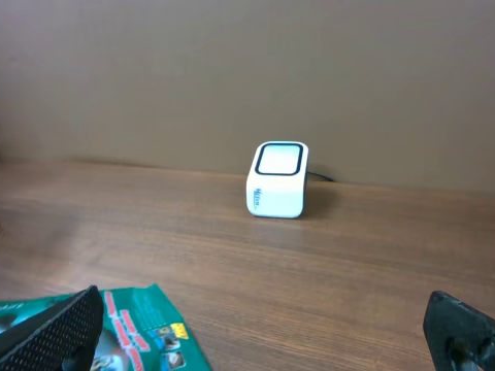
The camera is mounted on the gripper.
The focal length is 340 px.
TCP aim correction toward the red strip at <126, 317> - 13.9 cm to the left, 18.9 cm down
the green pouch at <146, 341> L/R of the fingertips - left
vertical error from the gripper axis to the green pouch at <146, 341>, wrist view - 18.7 cm down
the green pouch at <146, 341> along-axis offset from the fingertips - 14.6 cm
